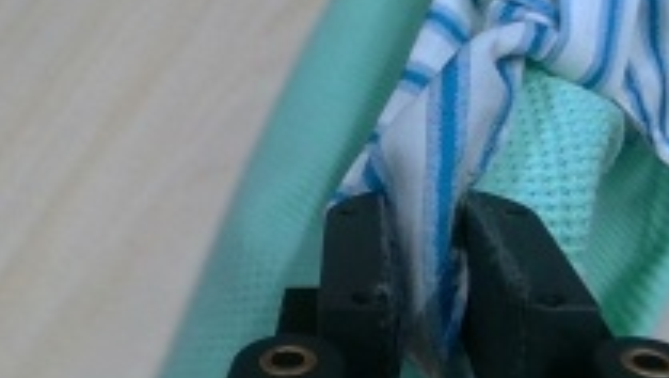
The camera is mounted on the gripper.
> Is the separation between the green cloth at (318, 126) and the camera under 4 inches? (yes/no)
no
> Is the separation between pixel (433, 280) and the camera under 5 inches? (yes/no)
yes
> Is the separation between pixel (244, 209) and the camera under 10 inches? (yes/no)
yes
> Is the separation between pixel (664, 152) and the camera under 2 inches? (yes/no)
no
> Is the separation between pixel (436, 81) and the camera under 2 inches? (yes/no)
no
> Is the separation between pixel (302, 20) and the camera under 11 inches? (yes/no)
yes
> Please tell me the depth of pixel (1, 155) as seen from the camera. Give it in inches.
8.4 inches.
